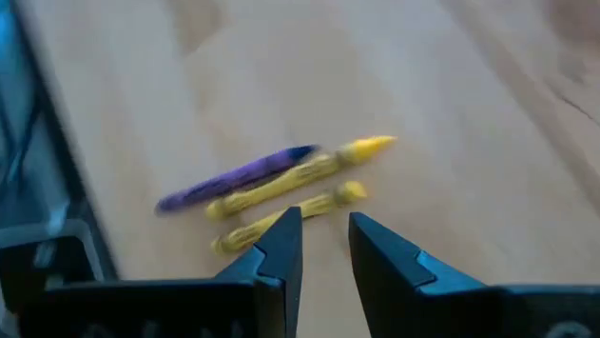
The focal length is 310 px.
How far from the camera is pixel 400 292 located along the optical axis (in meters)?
0.07

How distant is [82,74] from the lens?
19.8 centimetres

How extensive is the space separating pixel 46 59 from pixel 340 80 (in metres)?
0.21

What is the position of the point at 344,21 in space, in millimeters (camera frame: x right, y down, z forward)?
(20, -65, 135)

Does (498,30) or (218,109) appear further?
(218,109)

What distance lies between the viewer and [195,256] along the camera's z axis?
0.535ft

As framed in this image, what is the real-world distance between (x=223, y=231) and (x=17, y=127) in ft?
0.56

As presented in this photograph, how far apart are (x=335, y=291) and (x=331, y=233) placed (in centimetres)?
2.5

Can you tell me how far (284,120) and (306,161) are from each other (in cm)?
2.2

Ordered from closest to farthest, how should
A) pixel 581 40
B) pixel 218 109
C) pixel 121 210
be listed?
pixel 581 40 → pixel 218 109 → pixel 121 210

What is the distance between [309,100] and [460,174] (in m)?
0.07

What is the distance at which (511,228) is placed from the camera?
111 millimetres

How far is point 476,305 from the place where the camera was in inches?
1.65

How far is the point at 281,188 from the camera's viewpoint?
0.466ft

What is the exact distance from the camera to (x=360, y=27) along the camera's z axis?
0.434 ft

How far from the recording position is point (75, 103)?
7.88 inches

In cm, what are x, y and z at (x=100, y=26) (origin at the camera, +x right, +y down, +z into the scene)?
(-12.4, -8.9, 19.2)

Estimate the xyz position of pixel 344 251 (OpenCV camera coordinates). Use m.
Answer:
(0.019, 0.036, 0.134)

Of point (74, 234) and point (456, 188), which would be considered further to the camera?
point (74, 234)

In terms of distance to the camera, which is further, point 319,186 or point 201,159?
point 201,159

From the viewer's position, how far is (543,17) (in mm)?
108

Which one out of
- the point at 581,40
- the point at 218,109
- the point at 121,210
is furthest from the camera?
the point at 121,210

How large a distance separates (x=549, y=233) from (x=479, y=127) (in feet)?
0.14
